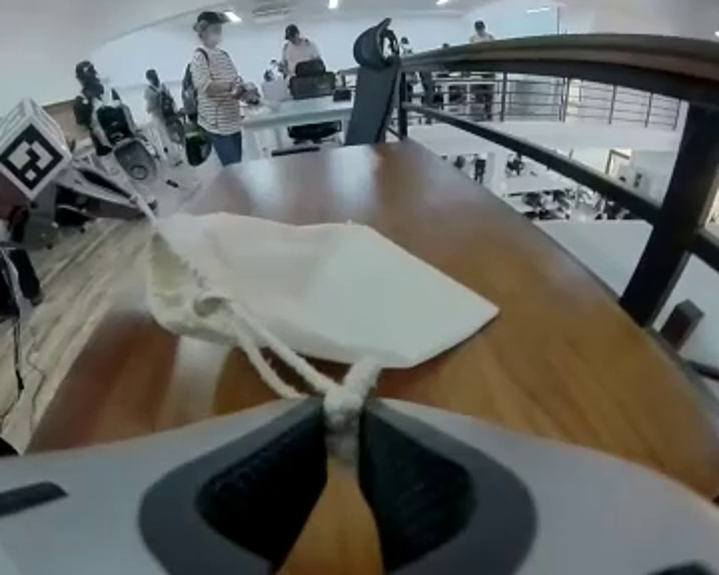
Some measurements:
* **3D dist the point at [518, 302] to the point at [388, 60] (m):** 0.961
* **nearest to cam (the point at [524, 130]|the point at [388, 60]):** point at [388, 60]
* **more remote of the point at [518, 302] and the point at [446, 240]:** point at [446, 240]
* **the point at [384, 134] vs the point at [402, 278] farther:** point at [384, 134]
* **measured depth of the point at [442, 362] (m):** 0.259
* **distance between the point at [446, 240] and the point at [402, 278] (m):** 0.119
